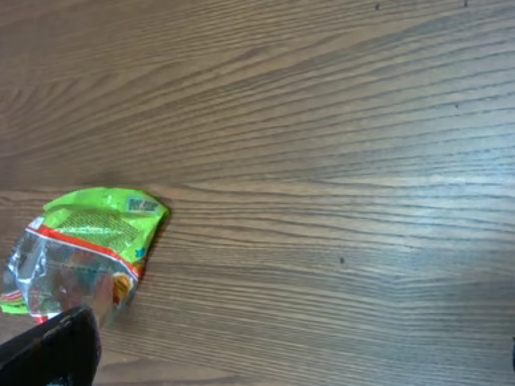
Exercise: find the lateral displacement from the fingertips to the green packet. 202 mm left
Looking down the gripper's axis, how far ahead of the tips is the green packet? About 237 mm
